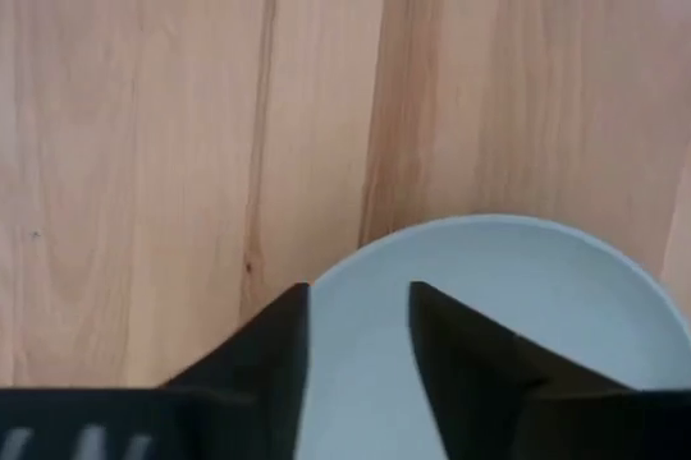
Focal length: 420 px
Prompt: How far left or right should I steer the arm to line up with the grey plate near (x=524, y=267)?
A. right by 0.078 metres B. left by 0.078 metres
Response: A.

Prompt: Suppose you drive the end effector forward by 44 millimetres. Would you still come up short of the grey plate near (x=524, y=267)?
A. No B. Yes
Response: B.

